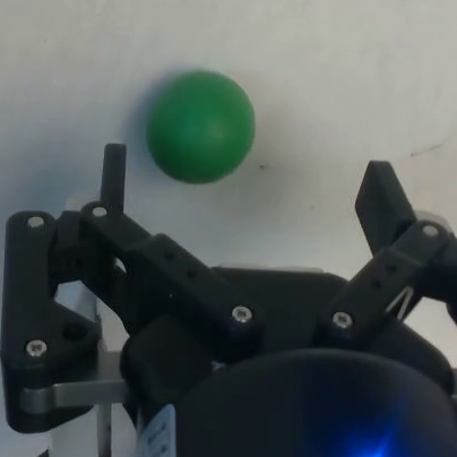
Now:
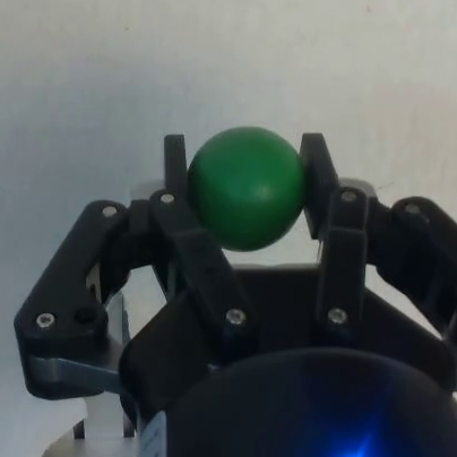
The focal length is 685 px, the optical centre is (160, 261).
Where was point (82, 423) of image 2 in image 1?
[46, 454]
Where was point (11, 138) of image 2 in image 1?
out of view
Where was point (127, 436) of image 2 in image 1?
out of view
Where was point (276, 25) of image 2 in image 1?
out of view
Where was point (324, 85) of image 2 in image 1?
[363, 4]
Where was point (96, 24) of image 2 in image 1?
out of view
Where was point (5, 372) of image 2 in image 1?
out of view
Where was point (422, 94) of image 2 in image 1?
out of view
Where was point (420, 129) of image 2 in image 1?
out of view
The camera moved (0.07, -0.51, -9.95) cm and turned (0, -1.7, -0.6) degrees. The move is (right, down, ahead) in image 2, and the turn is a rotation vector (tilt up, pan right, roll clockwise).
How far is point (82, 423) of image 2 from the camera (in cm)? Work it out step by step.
Same point in image 1: (46, 454)
Lens distortion: small
Corrected for the turn = (46, 454) rotated by (0, 1.7, 0.6) degrees = (65, 452)
Parallax in y = 452 - 423 = 29 px
Pixels from centre = 452 - 261 = 191 px
Depth = (focal length * move down - pixels from centre * move ahead) / parallax = (685 * (-0.51) - 191 * (-9.95)) / 29 = (-349.35 - (-1900.45)) / 29 = 1551.1 / 29 = 53.5 cm
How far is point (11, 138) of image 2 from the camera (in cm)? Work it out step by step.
Same point in image 1: out of view, so can't triangulate
Estimated depth ≈ 37.5 cm
